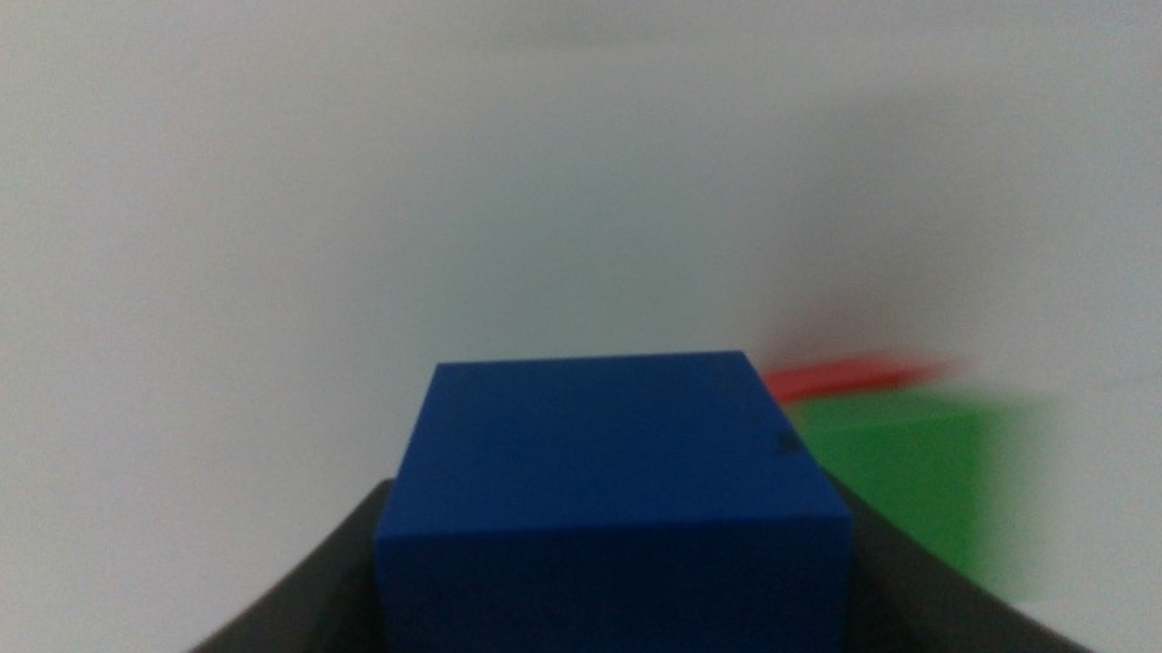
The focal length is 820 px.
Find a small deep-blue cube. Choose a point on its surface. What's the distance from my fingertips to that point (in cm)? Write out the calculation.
Where the fingertips would meet: pixel (607, 540), depth ≈ 11.9 cm
Small deep-blue cube: pixel (620, 517), depth ≈ 8.9 cm
Forward = object depth − fingertip depth = 8.9 − 11.9 = -3.0 cm
Right of the fingertips ≈ 0.0 cm
Down from the fingertips ≈ -1.0 cm
Total distance = √(forward² + right² + down²) = √((-3.0)² + 0.0² + (-1.0)²) = 3.2 cm
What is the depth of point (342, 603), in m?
0.085
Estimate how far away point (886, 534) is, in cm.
9.5
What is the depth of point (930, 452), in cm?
21.2
